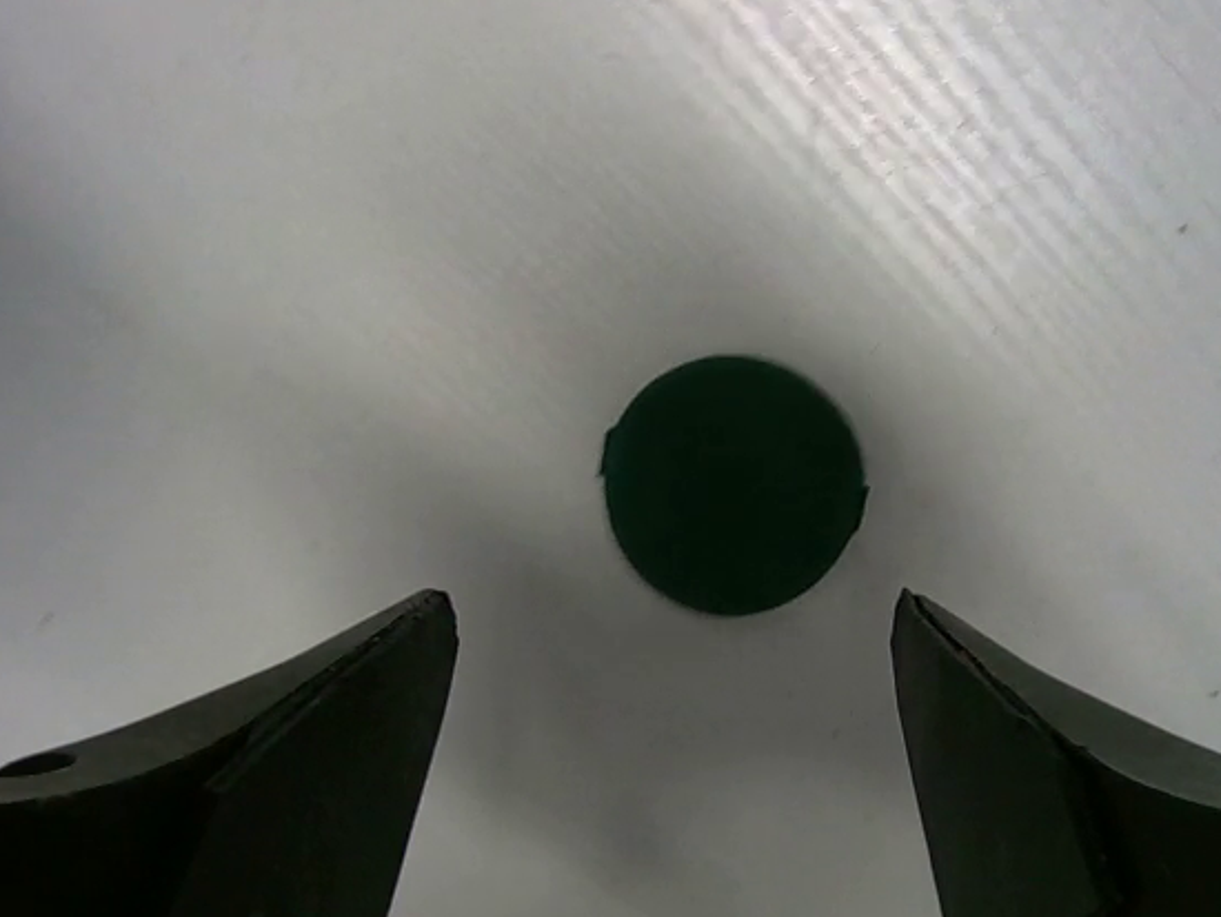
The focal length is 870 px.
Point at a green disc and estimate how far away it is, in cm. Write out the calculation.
Pixel: (735, 480)
Edges: (641, 393), (823, 575)
Apparent size = √((823 - 641)² + (575 - 393)²) = 257 px
True size ≈ 5.3 cm
Distance from the camera = focal length × true size / apparent size = 870 × 5.3 / 257 = 17.9 cm
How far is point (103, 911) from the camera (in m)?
0.06
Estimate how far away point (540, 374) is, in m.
0.17
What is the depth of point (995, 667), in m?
0.11
